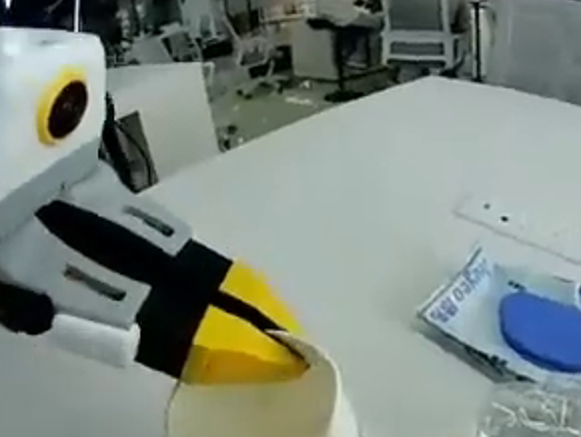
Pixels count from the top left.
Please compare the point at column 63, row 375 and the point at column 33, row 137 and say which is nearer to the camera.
the point at column 33, row 137
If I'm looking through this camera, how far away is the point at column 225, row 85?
about 4482mm
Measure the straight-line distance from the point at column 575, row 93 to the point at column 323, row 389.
about 1115mm
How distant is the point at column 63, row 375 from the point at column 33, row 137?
about 340mm
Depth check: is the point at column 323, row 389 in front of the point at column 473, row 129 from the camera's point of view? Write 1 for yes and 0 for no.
1
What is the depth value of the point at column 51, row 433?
about 302mm
